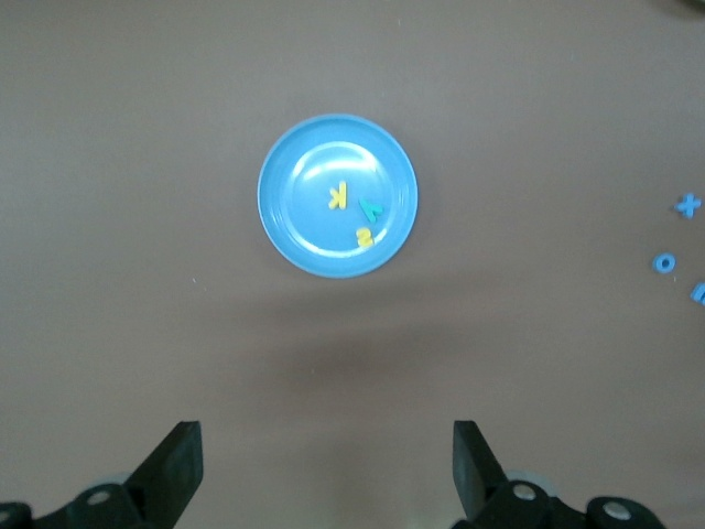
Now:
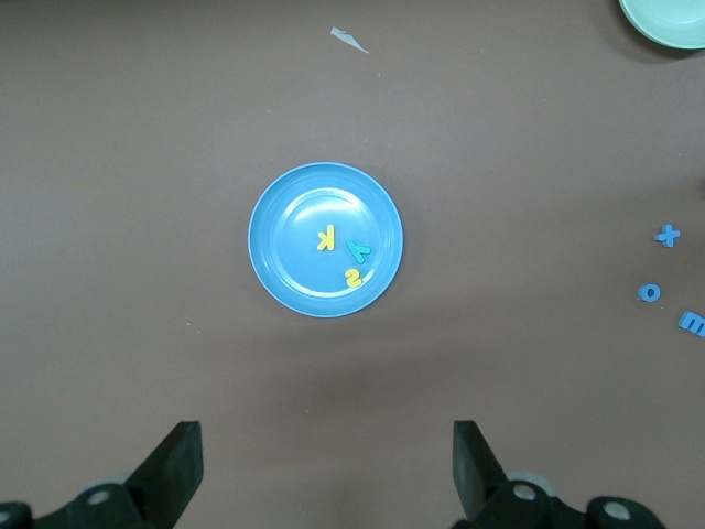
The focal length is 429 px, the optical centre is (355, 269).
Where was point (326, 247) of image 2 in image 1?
[338, 205]
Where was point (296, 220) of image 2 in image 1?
[308, 176]
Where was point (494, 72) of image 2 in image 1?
[520, 24]
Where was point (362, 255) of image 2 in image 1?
[375, 214]
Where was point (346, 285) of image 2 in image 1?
[357, 245]
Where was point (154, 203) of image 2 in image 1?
[159, 153]
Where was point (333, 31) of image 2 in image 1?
out of view
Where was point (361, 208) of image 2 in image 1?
[376, 166]
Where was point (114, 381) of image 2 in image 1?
[117, 336]
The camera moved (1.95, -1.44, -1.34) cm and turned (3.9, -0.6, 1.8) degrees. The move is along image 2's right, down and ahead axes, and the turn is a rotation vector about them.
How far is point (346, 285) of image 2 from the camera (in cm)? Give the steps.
In image 1: (357, 245)
Lens distortion: small
With the camera's turn undone = (357, 245) rotated by (-3.9, 0.6, -1.8) degrees = (361, 274)
Parallax in x = 361 − 346 = 15 px
Pixels from centre = 361 − 355 = 6 px
Depth = (focal length × move right − pixels from centre × move ahead) ÷ parallax = (429 × 1.95 − 6 × (-1.34)) ÷ 15 = (836.55 − (-8.04)) ÷ 15 = 844.59 ÷ 15 = 56.3 cm
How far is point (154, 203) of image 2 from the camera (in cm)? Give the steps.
In image 1: (159, 153)
Lens distortion: small
With the camera's turn undone = (159, 153) rotated by (-3.9, 0.6, -1.8) degrees = (164, 190)
Parallax in y = 190 − 203 = -13 px
Pixels from centre = 190 − 269 = -79 px
Depth = (focal length × move down − pixels from centre × move ahead) ÷ parallax = (429 × (-1.44) − (-79) × (-1.34)) ÷ (-13) = (-617.76 − 105.86) ÷ (-13) = -723.62 ÷ (-13) = 55.7 cm
